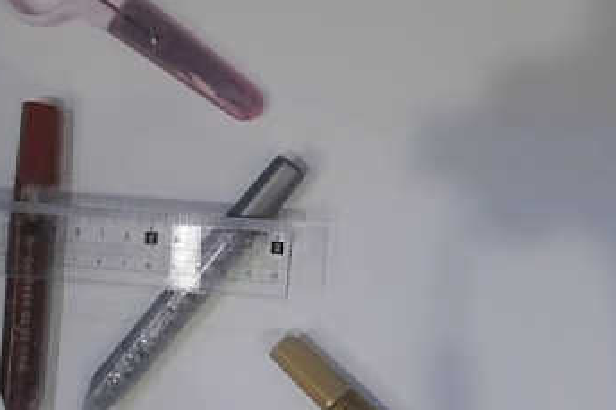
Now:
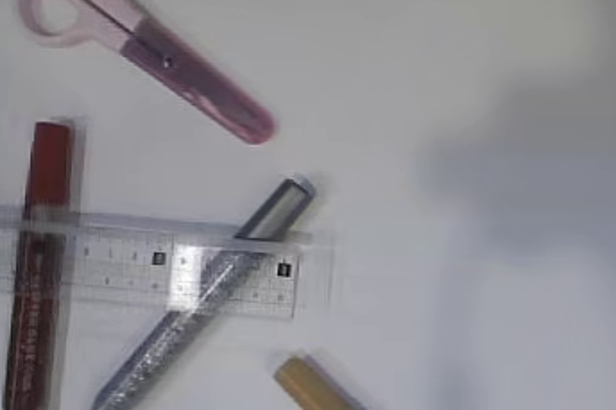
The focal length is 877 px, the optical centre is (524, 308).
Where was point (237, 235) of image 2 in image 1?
[229, 213]
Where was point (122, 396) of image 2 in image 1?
[118, 377]
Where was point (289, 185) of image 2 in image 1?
[280, 162]
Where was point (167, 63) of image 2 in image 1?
[155, 40]
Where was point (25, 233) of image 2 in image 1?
[16, 214]
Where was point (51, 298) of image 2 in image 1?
[43, 279]
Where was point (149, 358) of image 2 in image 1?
[144, 338]
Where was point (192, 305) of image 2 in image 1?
[186, 284]
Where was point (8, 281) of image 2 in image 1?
[0, 263]
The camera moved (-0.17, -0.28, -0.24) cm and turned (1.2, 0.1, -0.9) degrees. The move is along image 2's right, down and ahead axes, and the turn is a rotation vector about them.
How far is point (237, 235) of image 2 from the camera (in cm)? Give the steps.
Match in image 1: (229, 213)
Lens distortion: small
Corrected for the turn = (229, 213) rotated by (-1.2, -0.1, 0.9) degrees = (229, 227)
Shift in x = 229 - 237 = -8 px, too small to triangulate
Depth ~ 34.4 cm
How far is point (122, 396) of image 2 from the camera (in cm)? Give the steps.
Match in image 1: (118, 377)
Lens distortion: small
Corrected for the turn = (118, 377) rotated by (-1.2, -0.1, 0.9) degrees = (114, 389)
Shift in x = 114 - 122 = -8 px, too small to triangulate
Depth ~ 34.6 cm
